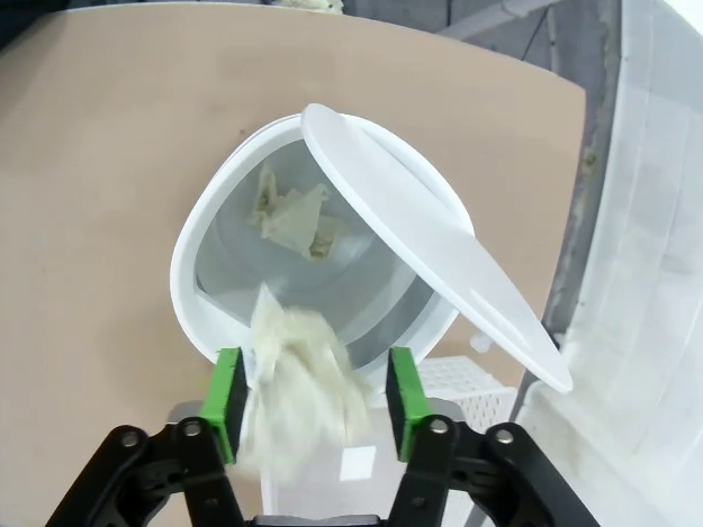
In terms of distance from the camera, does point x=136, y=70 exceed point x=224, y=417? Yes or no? yes
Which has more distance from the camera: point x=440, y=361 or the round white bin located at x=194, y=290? point x=440, y=361
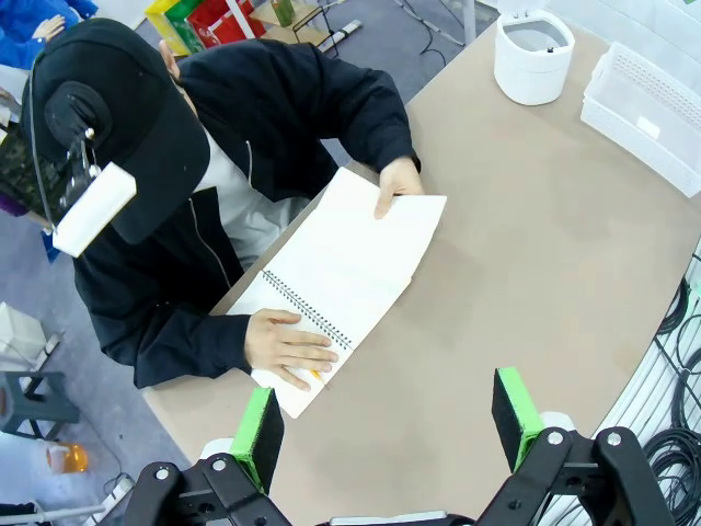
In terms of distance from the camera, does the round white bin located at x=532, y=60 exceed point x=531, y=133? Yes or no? no
